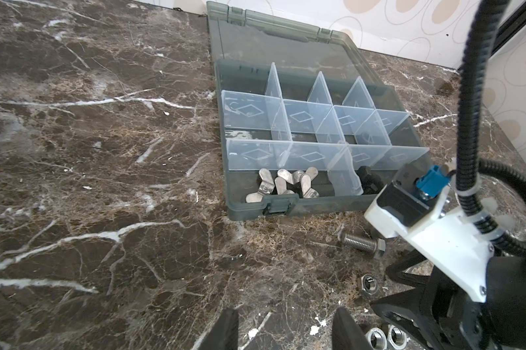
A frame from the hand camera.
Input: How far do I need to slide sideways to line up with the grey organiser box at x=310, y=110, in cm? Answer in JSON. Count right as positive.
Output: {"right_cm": 3.5}
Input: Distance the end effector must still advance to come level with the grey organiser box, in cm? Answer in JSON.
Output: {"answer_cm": 25.2}
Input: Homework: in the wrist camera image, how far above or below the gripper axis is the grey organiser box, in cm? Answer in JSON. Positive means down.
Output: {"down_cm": -5.0}
